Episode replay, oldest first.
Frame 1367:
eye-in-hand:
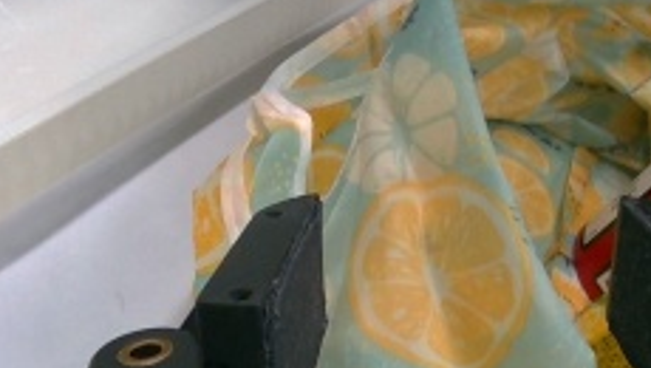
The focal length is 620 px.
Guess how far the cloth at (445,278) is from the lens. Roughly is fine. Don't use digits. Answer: one hundred forty-five millimetres
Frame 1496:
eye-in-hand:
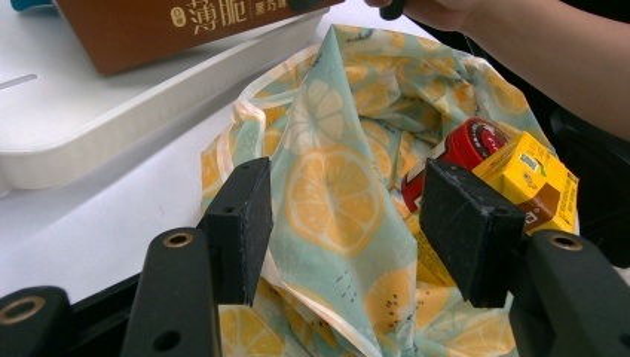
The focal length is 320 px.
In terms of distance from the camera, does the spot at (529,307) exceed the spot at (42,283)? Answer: no
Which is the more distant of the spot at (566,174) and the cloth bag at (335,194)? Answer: the spot at (566,174)
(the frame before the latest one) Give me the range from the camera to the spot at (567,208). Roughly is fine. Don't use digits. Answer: two hundred eighty-one millimetres
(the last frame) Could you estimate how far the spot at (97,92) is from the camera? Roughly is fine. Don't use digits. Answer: one hundred ninety-nine millimetres
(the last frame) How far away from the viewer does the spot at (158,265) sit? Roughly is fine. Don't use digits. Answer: sixty-two millimetres
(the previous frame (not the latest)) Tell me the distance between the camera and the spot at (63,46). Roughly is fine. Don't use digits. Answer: two hundred forty-four millimetres
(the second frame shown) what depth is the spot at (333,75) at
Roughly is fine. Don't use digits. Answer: one hundred fifty-seven millimetres
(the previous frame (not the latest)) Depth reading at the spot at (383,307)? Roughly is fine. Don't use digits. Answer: one hundred thirty-nine millimetres
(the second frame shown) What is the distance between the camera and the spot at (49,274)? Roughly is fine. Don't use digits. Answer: one hundred forty-one millimetres
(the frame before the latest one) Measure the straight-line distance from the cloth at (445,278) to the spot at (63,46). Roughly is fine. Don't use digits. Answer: one hundred seventy-four millimetres
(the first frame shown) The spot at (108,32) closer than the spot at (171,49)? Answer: no
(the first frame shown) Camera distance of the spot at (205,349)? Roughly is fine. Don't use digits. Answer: seventy-five millimetres
